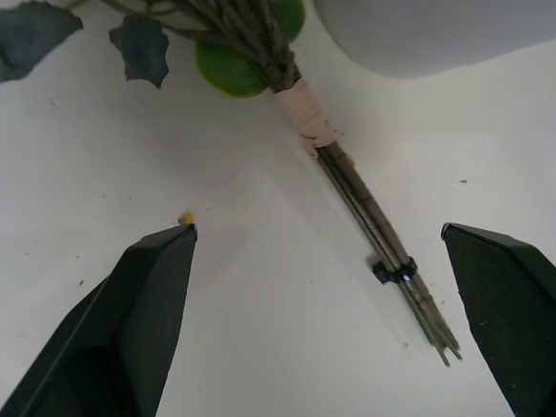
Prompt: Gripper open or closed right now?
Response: It's open.

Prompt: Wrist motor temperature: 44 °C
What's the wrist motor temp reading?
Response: 44 °C

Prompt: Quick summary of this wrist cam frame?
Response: A bundle of stems with leaves lies on a white surface between two dark gripper fingers.

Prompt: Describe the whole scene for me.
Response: A tied bundle of stems runs diagonally across a pale surface dotted with small dark specks, with leaves and a rounded green shape near the top. A smooth grey-white object sits at the top right. Dark gripper fingers come in from the lower left and right edges.

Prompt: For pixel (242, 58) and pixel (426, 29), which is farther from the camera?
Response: Pixel (242, 58).

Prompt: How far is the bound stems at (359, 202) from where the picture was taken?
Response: 15.8 cm.

